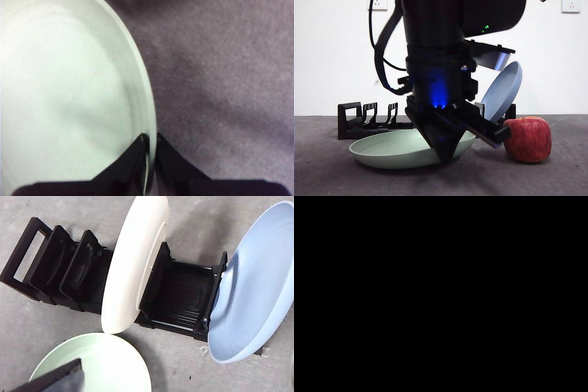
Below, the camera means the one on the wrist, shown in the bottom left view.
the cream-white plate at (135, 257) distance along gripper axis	7.2 inches.
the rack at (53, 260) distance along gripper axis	13.5 inches.
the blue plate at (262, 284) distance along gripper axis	9.1 inches.
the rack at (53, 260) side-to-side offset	Left: 8.3 inches.
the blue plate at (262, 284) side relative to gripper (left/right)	Right.
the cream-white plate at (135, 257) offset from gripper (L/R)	Left: 2.1 inches.
